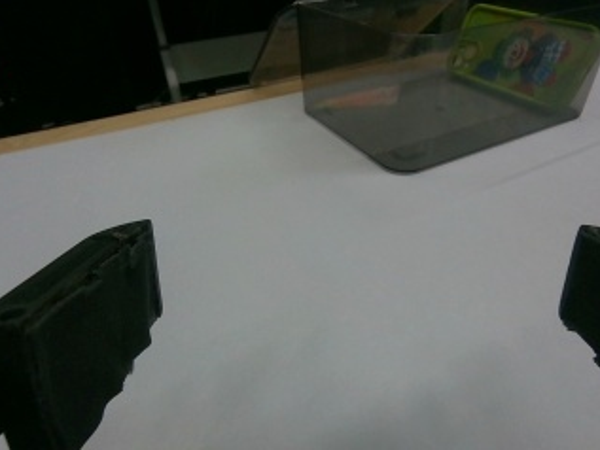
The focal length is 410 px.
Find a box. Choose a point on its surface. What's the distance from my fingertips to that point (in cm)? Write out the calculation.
Where the fingertips would meet: pixel (359, 246), depth ≈ 11.2 cm
Box: pixel (443, 74), depth ≈ 26.6 cm
Forward = object depth - fingertip depth = 26.6 - 11.2 = 15.4 cm
Right of the fingertips ≈ 7.0 cm
Down from the fingertips ≈ -10.3 cm
Distance = sqrt(forward^2 + right^2 + down^2) = sqrt(15.4^2 + 7.0^2 + (-10.3)^2) = 19.8 cm
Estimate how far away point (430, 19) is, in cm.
44.6
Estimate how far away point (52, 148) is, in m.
0.36
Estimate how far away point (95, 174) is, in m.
0.32
